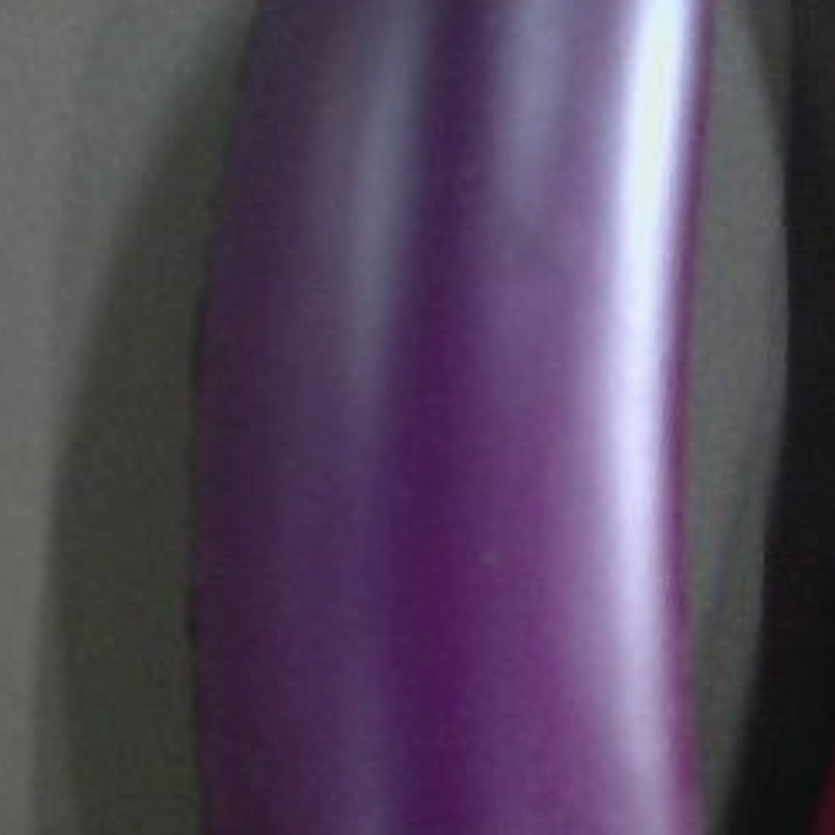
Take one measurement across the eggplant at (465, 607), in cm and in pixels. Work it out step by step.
Real size ≈ 4.2 cm
Endpoints: (194, 615), (684, 601)
Size in the image = √((684 − 194)² + (615 − 601)²) = 490 px
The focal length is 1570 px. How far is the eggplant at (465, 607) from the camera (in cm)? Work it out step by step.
Depth = focal length × real size ÷ size in the image = 1570 × 4.2 ÷ 490 = 13.5 cm
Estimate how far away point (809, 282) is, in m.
0.175
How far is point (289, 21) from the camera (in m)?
0.140
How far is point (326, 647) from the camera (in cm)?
12.7
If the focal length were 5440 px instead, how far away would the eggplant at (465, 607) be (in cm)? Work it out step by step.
Depth = focal length × real size ÷ size in the image = 5440 × 4.2 ÷ 490 = 46.6 cm
